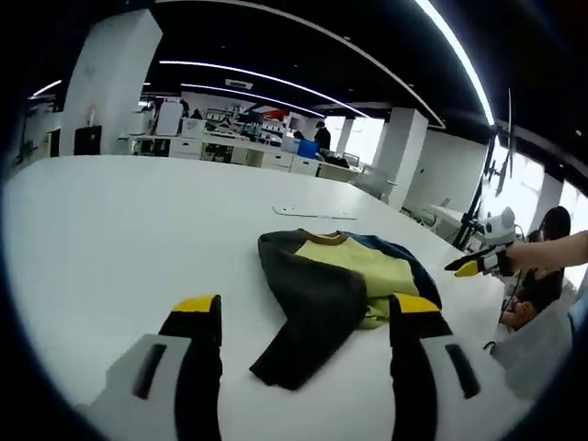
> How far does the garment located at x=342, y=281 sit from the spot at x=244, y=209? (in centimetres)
34.0 cm.
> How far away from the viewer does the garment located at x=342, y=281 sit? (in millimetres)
230 mm.
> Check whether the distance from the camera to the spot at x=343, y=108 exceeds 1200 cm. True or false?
False.
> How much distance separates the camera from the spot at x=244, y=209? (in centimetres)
48.6 cm.
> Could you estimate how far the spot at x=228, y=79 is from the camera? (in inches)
181.2 in.
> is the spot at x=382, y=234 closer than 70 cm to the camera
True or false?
True.
